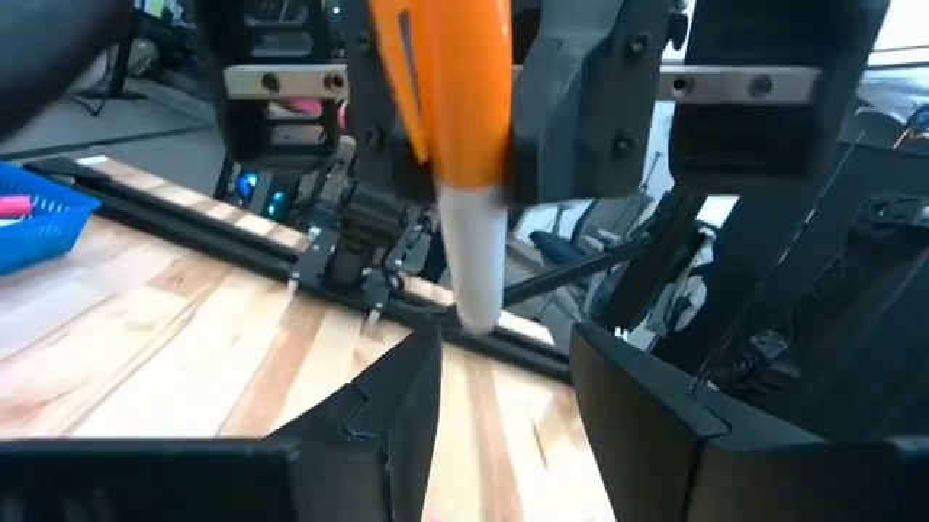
To bring the tool in line with the yellow-and-orange marker, nudge it left.
From the hand camera's perspective, the yellow-and-orange marker is offset from the gripper centerline by 2.3 in up.
